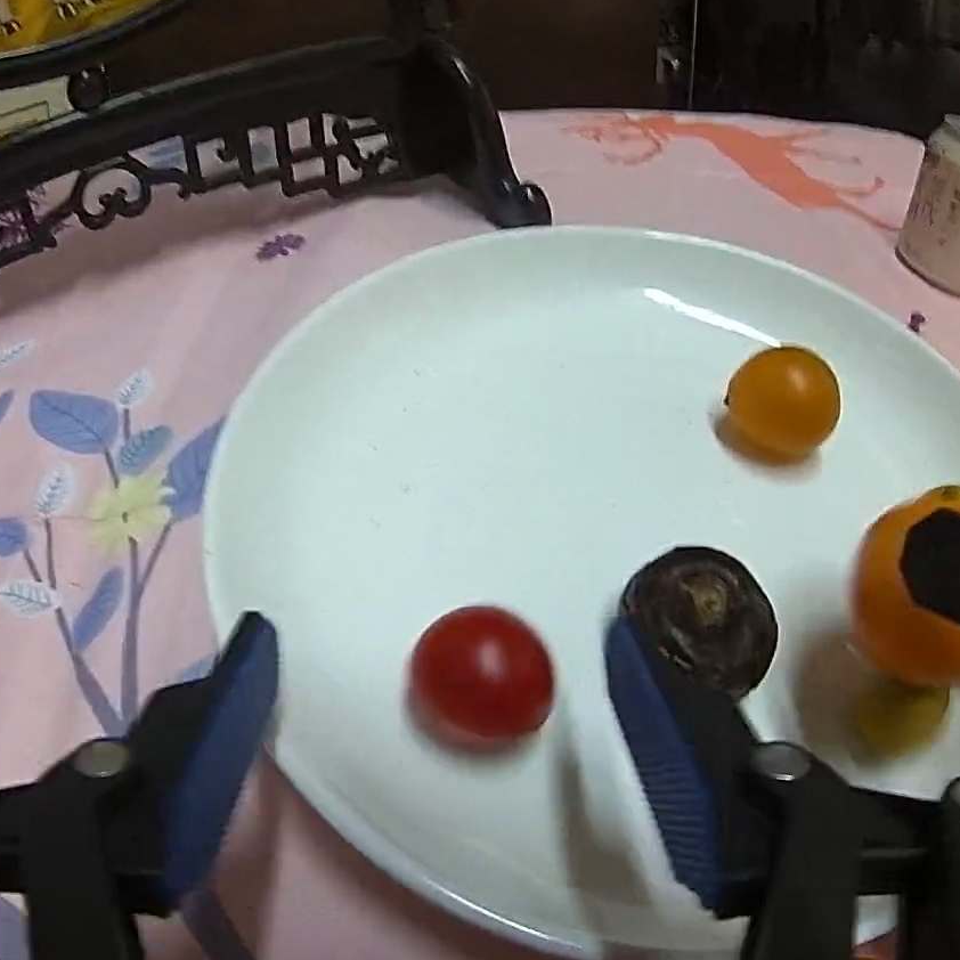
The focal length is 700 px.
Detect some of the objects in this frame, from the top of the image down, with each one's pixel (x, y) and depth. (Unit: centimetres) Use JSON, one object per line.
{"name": "small orange tomato", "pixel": [783, 403], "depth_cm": 20.0}
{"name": "dried shiitake mushroom", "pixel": [700, 608], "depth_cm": 15.3}
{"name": "red cherry tomato", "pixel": [481, 673], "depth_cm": 14.1}

